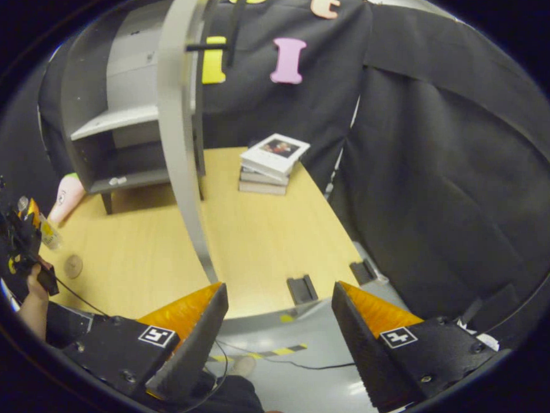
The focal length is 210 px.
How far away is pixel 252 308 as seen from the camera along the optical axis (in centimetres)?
35.2

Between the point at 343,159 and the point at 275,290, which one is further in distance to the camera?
the point at 343,159

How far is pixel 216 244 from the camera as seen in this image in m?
0.467

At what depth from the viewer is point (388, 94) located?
0.712 m

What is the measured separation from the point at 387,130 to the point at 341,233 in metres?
0.682

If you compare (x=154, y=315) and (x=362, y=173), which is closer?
(x=154, y=315)

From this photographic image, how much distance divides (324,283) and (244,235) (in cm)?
23.6

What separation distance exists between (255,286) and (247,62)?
0.914m

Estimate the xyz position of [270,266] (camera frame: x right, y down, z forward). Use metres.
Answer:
(-0.010, 0.154, 0.434)

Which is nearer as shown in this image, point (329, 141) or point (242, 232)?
point (242, 232)

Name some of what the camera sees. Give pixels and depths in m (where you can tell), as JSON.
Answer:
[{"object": "table", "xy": [252, 244], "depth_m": 0.478}, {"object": "coaster", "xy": [74, 266]}]

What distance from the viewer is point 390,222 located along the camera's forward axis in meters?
0.947

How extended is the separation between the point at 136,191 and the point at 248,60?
733mm

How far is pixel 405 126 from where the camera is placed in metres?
0.709

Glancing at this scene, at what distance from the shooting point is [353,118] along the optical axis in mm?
966

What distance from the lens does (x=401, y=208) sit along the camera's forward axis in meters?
0.865

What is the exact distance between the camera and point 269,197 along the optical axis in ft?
2.020

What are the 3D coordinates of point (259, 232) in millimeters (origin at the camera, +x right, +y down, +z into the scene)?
(-39, 75, 510)
